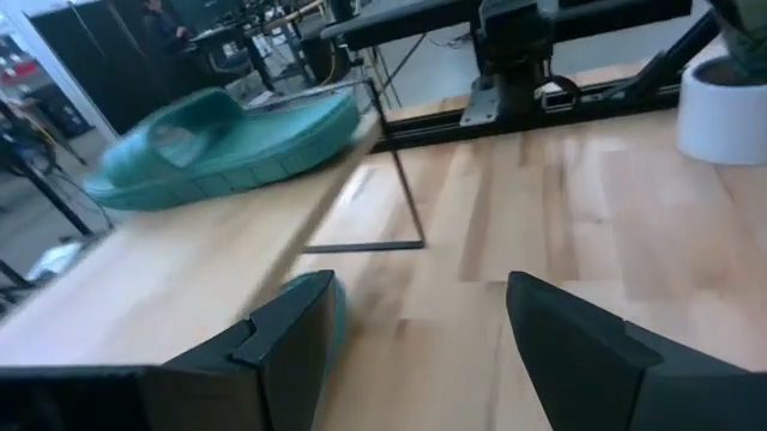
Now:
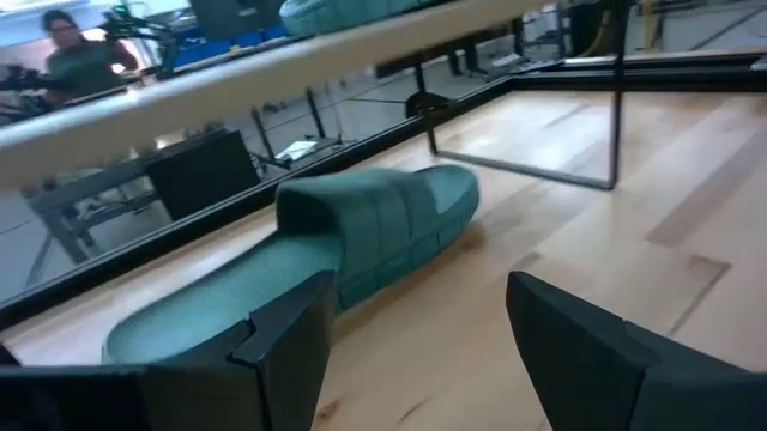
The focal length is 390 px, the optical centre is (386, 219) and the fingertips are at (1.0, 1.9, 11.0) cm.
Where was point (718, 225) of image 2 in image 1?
[490, 254]
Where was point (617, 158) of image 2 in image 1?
[417, 216]
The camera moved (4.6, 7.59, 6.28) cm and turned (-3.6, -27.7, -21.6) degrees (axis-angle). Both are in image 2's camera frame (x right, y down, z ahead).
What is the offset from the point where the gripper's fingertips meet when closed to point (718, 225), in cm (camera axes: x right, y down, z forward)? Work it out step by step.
Same point in image 1: (490, 254)
Lens distortion: small
Corrected for the turn = (490, 254) rotated by (3.6, 27.7, 21.6) degrees = (712, 324)
Shift in y = 324 − 225 = 99 px
Pixels from centre = 324 − 219 = 105 px
Depth = (focal length × move down − pixels from centre × move ahead) / shift = (390 × 7.59 − 105 × 6.28) / 99 = (2960.1 − 659.4) / 99 = 2300.7 / 99 = 23.2 cm
Right of the camera ≈ 20.0 cm
Down from the camera ≈ 0.4 cm
Offset = (right, down, depth) − fingertips = (20.0, 0.4, 23.2) − (1.0, 1.9, 11.0) = (19.0, -1.5, 12.2) cm
Is that point where the fingertips would close? no
